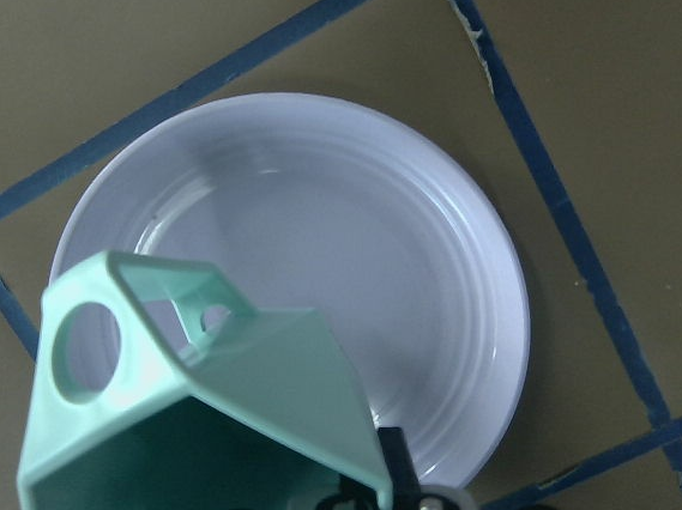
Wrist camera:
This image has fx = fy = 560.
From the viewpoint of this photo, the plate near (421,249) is 241 mm away.
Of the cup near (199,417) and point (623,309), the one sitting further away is point (623,309).
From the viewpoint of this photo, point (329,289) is 248 mm away.
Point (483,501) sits 270 mm from the camera.
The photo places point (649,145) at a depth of 236 mm.
